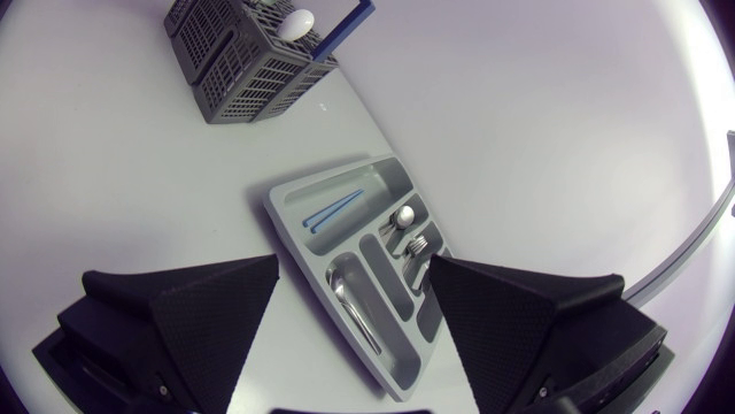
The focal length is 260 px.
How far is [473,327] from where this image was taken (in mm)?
67

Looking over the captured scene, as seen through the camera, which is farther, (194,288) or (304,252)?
(304,252)

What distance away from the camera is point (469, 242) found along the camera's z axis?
2.393ft

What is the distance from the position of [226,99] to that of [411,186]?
1.292 ft

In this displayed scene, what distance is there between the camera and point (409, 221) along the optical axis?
0.511 metres

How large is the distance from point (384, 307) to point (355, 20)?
320mm

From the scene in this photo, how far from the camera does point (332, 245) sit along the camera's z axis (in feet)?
0.950

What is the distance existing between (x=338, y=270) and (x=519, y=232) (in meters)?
0.626

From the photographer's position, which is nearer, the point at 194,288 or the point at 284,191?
the point at 194,288

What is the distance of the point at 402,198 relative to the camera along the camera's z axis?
1.477 feet

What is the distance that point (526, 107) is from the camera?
578 mm

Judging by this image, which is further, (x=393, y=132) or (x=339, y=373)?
(x=393, y=132)

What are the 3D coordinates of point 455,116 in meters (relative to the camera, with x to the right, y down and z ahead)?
(0.273, -0.214, 0.667)

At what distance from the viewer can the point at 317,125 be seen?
454mm

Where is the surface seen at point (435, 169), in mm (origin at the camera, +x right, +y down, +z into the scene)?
(226, -70, 725)

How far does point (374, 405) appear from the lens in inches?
9.17

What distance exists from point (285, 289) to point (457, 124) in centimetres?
62.6

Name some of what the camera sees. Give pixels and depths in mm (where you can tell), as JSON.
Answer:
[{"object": "basket", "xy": [247, 69], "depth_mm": 209}, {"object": "organizer", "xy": [288, 219]}]
